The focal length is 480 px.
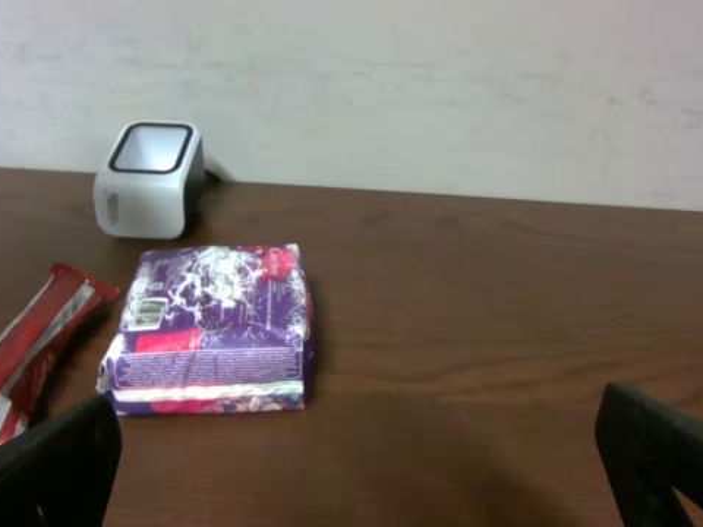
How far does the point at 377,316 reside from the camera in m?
0.388

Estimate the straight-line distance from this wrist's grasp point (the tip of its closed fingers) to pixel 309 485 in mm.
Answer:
186

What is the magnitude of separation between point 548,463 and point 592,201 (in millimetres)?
426

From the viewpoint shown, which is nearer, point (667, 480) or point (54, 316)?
point (667, 480)

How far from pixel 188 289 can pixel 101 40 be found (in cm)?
39.5

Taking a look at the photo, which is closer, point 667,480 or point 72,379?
point 667,480

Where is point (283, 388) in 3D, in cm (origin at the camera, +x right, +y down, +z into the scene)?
(-4.1, 7.5, 28.6)

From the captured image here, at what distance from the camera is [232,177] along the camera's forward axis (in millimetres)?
611

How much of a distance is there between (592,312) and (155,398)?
1.141 feet

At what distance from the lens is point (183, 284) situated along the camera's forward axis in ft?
1.022

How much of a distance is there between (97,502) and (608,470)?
0.320ft

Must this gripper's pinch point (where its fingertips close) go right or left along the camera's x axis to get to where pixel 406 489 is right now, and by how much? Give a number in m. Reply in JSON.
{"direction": "right", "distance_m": 0.031}

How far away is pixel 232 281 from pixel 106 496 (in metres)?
0.230

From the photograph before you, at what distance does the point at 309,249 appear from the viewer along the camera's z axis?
1.553ft

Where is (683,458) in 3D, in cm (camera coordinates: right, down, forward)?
(5.1, 3.0, 7.3)

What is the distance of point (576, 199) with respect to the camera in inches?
23.76

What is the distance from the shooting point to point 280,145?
58.6 cm

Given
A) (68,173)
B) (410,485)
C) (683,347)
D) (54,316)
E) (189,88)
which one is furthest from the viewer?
(68,173)

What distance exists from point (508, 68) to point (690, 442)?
1.747 feet

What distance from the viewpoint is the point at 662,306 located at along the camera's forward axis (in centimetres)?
42.0

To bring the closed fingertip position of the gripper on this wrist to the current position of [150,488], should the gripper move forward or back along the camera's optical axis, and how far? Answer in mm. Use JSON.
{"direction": "forward", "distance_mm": 157}

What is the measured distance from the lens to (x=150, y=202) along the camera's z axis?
0.454 metres

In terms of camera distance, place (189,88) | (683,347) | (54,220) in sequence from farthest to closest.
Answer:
(189,88) > (54,220) > (683,347)

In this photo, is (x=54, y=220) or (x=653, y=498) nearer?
(x=653, y=498)

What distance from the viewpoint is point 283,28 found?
0.519 meters

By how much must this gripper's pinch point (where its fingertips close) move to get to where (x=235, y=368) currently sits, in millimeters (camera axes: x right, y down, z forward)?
(-67, 26, 180)

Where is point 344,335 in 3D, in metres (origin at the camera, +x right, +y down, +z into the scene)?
(-0.005, 0.056, 0.366)
